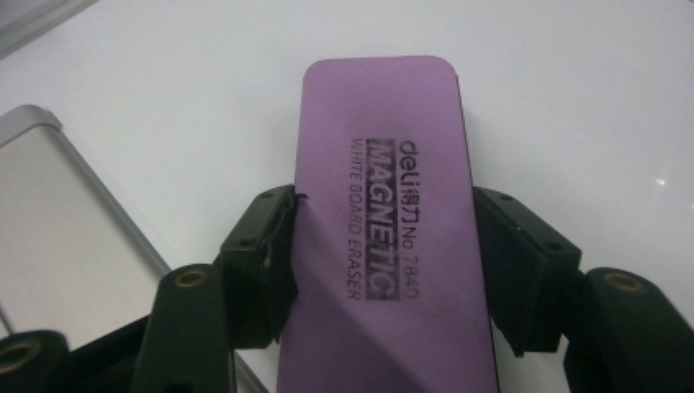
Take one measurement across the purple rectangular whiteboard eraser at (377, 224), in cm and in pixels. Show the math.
True size ~ 4.2 cm
Endpoints: (297, 224), (473, 224)
Size in pixels = 473 - 297 = 176 px
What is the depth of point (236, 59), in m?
0.16
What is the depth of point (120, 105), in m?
0.15
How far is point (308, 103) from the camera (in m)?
0.10
